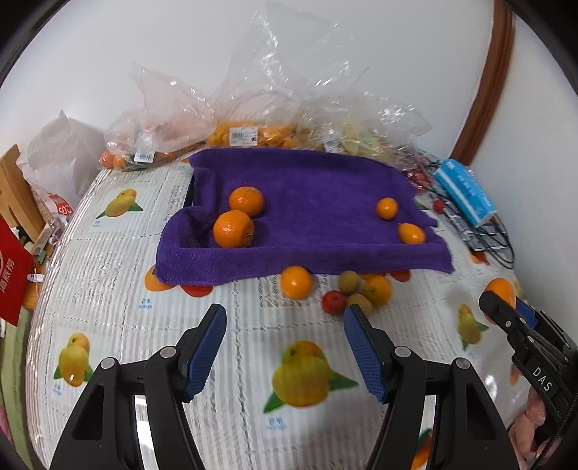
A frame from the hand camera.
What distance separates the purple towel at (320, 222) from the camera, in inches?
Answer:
11.3 in.
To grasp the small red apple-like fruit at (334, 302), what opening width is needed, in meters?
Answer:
0.024 m.
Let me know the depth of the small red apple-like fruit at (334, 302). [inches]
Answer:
8.1 in.
